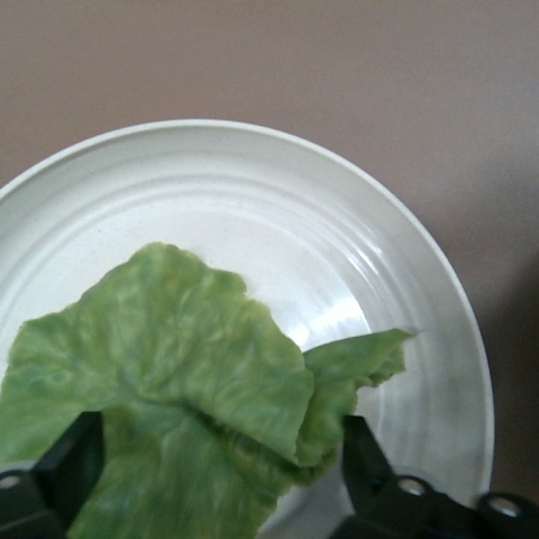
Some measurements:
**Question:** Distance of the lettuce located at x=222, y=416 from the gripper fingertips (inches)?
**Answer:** 0.8 in.

